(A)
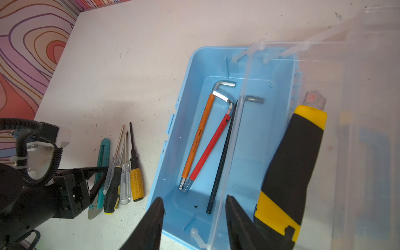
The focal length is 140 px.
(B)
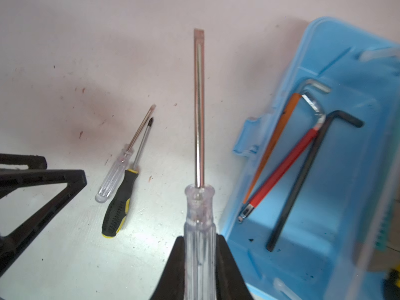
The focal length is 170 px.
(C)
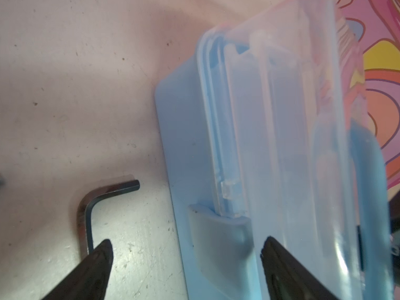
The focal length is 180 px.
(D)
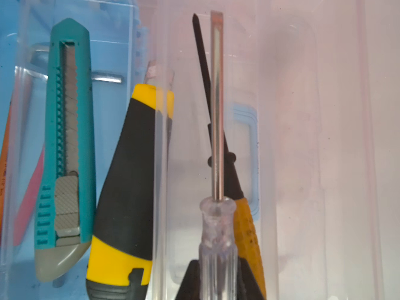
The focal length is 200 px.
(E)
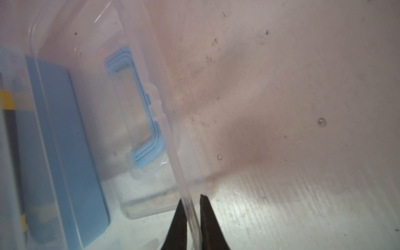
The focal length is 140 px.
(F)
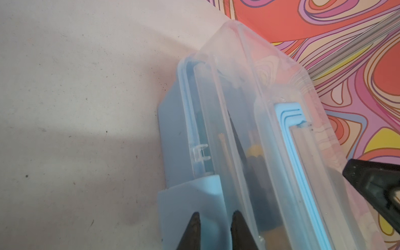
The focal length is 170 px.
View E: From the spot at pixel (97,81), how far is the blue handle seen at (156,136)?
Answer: My estimate is 0.109 m.
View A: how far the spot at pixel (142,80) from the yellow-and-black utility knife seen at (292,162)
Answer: Roughly 0.347 m in a straight line.
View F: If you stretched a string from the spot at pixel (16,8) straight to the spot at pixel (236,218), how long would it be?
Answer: Just about 0.243 m.
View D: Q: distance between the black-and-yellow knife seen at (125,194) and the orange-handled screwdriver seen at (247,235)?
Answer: Looks like 0.080 m.
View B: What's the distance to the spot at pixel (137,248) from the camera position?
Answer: The depth is 0.229 m.
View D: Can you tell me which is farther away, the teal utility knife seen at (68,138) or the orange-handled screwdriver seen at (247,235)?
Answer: Farther: the teal utility knife
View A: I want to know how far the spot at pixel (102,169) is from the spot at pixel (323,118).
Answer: They're about 0.374 m apart.
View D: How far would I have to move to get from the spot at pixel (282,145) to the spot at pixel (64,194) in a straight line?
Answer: I get 0.220 m.
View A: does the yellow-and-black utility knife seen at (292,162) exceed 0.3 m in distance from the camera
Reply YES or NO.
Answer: NO
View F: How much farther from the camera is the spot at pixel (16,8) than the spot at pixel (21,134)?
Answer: The spot at pixel (16,8) is 0.032 m farther back.
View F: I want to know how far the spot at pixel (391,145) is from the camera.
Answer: The camera is 0.469 m from the spot at pixel (391,145).
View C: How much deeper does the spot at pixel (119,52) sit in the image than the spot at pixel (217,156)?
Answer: I'd say 0.034 m.
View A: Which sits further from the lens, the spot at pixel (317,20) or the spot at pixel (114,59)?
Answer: the spot at pixel (114,59)
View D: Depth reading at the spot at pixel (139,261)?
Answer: The depth is 0.129 m.
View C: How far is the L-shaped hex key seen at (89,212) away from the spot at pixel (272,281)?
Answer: That's roughly 0.117 m.
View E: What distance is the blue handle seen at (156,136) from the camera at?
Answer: Its depth is about 0.150 m.
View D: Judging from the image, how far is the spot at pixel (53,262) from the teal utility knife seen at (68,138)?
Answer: They're about 0.072 m apart.
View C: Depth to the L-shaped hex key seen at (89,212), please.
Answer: 0.116 m from the camera.
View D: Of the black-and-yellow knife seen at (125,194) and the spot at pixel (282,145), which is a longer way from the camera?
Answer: The spot at pixel (282,145) is further away.
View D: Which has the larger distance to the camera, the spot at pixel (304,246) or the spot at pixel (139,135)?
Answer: I'd go with the spot at pixel (304,246).
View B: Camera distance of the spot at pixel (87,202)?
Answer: I'd say 0.238 m.
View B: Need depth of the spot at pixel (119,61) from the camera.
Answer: About 0.259 m from the camera.
